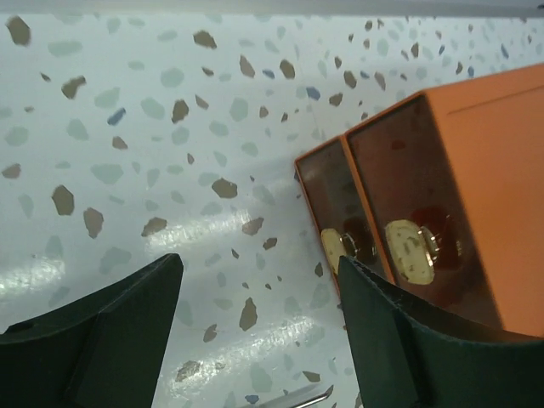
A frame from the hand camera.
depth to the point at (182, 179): 0.25 metres.
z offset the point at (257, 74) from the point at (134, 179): 0.05 metres.
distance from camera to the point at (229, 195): 0.27 metres.
